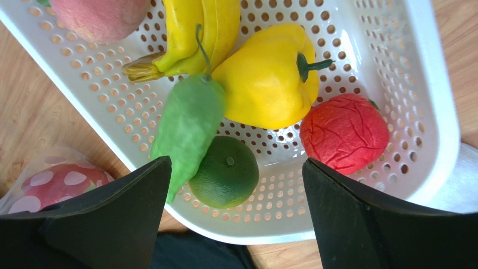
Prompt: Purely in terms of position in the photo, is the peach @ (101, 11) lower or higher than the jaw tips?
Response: In the photo, the peach @ (101, 11) appears higher than the jaw tips.

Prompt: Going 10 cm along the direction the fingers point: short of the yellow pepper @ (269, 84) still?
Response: No

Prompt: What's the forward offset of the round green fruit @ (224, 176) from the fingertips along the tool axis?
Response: Measured along the approach axis, the fingertips are short of the round green fruit @ (224, 176) by 1.8 cm.

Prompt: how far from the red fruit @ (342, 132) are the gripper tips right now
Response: The red fruit @ (342, 132) is located 8.6 cm from the end effector's fingertips.

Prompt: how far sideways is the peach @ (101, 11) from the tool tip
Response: The left-right offset of the peach @ (101, 11) with respect to the end effector is 9.8 cm left.

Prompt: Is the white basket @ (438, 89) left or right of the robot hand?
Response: To grasp the white basket @ (438, 89), the jaws have to slide right.

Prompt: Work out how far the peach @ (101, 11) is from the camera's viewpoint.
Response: The distance from the camera to the peach @ (101, 11) comes out to 17.4 cm.

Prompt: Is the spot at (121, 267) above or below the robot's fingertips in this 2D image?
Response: In the 2D image, the spot at (121, 267) is below the robot's fingertips.

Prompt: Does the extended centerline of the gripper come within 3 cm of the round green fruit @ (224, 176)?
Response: No

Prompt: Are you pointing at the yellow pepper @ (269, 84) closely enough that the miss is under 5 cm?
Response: Yes

